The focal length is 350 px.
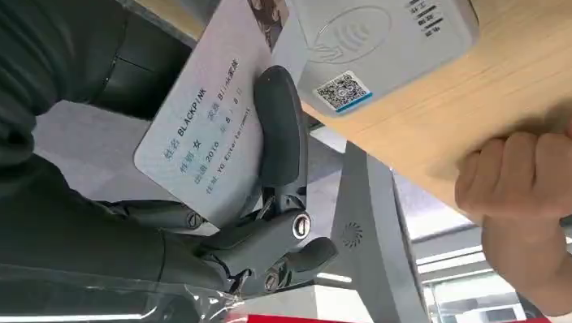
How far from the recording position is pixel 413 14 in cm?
14.3

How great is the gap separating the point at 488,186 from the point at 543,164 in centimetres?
4.3

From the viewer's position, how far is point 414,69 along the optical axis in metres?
0.172

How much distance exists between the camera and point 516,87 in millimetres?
242

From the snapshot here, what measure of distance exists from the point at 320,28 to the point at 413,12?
0.038 m

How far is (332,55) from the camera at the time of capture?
159mm

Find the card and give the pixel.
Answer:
(213, 109)

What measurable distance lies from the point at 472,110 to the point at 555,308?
0.450 meters

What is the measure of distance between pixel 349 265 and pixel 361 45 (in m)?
1.435

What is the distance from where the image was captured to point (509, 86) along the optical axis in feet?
0.789

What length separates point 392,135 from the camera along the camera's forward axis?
0.282 meters

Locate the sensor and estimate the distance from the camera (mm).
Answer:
(376, 23), 145 mm

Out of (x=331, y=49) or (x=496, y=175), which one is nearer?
(x=331, y=49)

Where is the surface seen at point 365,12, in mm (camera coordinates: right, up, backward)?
(32, 60, -140)

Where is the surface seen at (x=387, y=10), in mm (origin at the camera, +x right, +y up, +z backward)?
(41, 61, -140)

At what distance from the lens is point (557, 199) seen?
0.859ft

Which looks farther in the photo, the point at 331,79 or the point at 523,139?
the point at 523,139

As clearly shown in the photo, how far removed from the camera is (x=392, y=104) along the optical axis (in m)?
0.244

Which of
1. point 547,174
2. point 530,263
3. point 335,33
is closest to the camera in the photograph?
point 335,33
